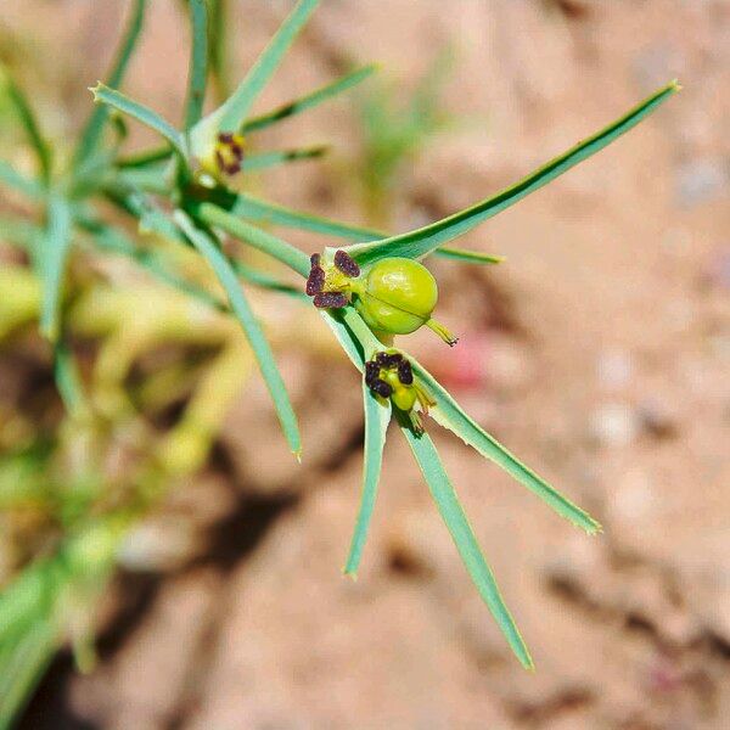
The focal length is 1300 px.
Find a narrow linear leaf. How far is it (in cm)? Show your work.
Pixel: (507, 196)
Endpoints: (359, 262), (678, 89)
Apparent size = √((678 - 359)² + (262 - 89)²) = 363 px
Actual size ≈ 2.4 cm
Distance = focal length × actual size / apparent size = 1300 × 2.4 / 363 = 8.6 cm
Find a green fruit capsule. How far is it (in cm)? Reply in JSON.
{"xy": [399, 298], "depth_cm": 8.2}
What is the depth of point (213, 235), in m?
0.104
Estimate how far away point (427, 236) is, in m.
0.086
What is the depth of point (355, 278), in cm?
8.6
